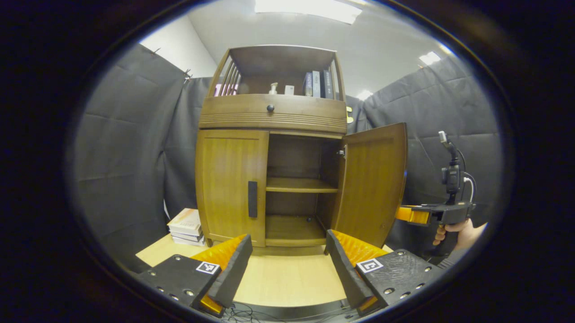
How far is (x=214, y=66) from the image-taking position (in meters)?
0.595

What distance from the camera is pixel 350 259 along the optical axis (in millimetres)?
76

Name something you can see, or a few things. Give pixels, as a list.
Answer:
- table (287, 278)
- shoe cabinet (274, 116)

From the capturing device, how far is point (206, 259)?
7.1 cm

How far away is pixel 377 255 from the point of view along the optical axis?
69 mm

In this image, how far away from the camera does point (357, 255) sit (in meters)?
0.079

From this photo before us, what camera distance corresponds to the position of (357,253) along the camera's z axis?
0.081m
